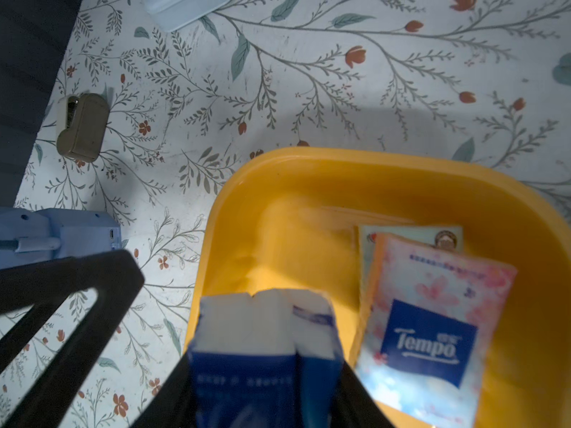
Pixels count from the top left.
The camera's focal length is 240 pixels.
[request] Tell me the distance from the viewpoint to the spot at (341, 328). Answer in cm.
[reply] 17.5
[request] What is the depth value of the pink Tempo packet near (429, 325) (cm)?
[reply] 11.5
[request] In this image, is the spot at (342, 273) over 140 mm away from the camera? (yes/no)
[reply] yes
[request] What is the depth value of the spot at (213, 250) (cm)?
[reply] 13.5
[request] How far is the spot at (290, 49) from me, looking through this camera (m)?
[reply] 0.198
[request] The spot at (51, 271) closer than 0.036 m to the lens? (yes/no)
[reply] no
